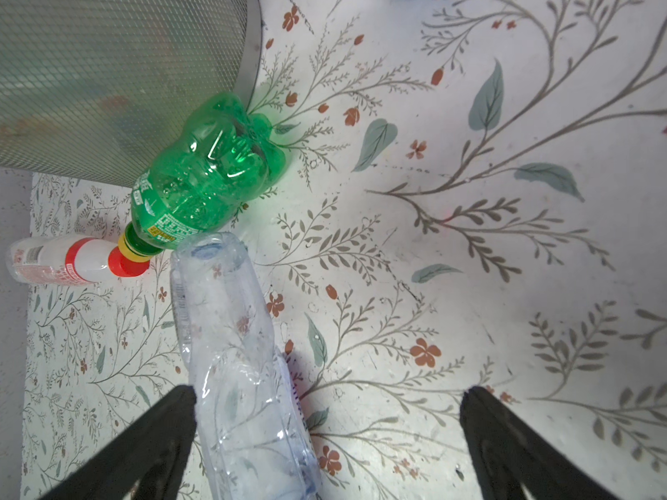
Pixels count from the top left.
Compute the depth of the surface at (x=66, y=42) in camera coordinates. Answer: 0.142 meters
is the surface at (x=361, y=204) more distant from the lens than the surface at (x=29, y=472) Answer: no
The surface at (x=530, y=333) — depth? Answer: 0.127 meters
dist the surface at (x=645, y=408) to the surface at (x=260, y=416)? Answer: 0.167 meters
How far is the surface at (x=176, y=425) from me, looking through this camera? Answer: 0.085 meters
